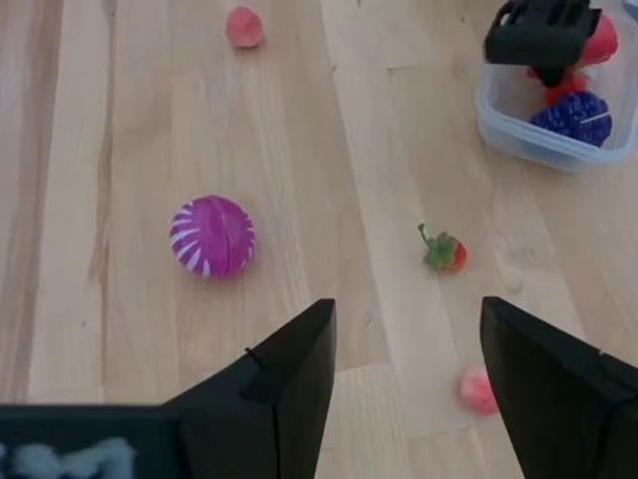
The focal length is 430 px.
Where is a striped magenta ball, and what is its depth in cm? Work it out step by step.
Location: (213, 236)
Edges: (170, 236), (254, 236)
Size in pixels = 254 - 170 = 84 px
Real size ≈ 5.2 cm
Distance = focal length · real size / size in pixels = 430 · 5.2 / 84 = 26.6 cm
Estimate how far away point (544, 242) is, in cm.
32.8
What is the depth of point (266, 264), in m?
0.312
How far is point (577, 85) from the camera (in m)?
0.355
